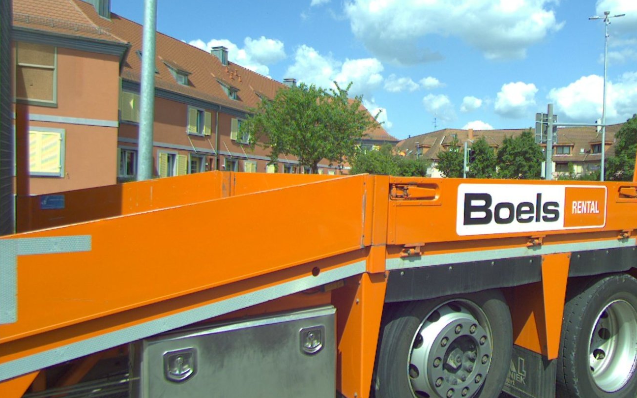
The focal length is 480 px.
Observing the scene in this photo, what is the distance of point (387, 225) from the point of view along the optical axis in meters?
2.18

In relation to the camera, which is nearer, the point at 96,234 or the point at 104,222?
the point at 96,234

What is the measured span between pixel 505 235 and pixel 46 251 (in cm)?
268

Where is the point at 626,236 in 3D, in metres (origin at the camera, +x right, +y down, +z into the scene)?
(2.16, 0.26, 3.24)

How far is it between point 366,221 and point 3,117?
288cm

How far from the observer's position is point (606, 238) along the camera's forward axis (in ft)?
10.2

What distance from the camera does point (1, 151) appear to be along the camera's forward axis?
346 centimetres

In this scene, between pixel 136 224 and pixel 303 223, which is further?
pixel 136 224

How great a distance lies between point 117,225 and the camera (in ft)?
12.4

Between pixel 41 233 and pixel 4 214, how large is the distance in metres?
0.30

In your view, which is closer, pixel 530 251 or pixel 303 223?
pixel 303 223

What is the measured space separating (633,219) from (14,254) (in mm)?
3924

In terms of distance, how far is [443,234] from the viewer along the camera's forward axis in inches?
92.2

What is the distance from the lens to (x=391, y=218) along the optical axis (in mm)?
2186

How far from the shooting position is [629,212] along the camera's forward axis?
3084mm

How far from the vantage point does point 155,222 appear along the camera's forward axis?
376cm

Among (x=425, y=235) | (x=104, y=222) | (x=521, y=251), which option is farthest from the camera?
(x=104, y=222)

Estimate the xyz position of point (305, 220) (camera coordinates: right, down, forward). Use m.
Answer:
(-0.05, 0.09, 2.01)

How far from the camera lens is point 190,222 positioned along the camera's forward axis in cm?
401

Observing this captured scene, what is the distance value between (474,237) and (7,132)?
3.32 meters

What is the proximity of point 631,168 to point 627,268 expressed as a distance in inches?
183

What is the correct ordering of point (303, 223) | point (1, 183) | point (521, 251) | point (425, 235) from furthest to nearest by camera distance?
point (1, 183)
point (521, 251)
point (425, 235)
point (303, 223)

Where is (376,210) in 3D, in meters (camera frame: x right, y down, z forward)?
(0.26, 0.05, 2.15)
